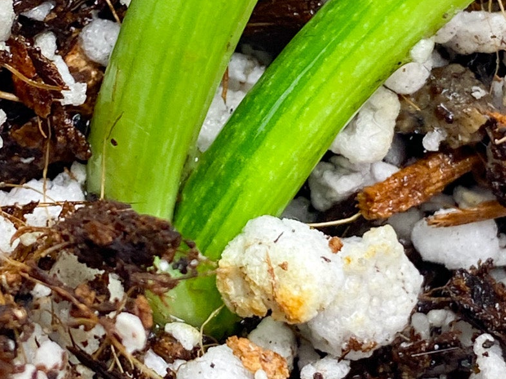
The white perlite pebble at (320, 284) sits seven centimetres from the camera.
Based on the photo, the length of the white perlite pebble at (320, 284) is estimated at one centimetre.
Measured from the camera, the green stem at (357, 53) is eight centimetres away.
